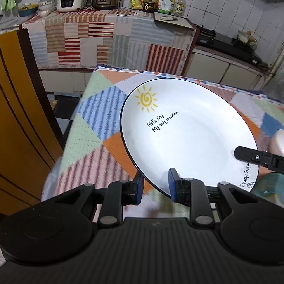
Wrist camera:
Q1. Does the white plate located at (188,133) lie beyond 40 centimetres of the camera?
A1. nope

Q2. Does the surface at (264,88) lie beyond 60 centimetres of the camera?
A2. yep

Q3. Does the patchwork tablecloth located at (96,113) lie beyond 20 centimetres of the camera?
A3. yep

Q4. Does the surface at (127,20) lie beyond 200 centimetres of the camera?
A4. nope

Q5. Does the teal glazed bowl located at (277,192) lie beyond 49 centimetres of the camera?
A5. nope

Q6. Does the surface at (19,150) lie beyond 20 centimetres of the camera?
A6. yep

